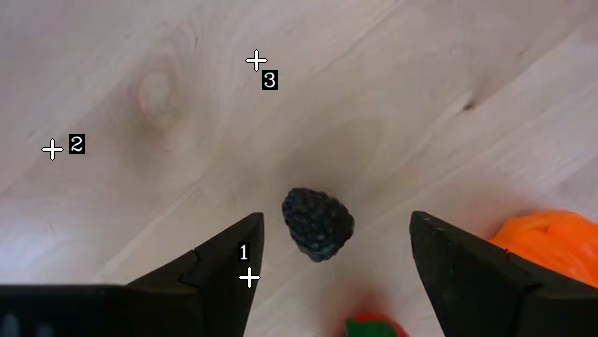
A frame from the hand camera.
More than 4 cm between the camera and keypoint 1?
Yes.
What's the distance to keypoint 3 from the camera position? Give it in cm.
10.5
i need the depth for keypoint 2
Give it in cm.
11.2
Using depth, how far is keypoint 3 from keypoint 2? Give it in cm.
8.4
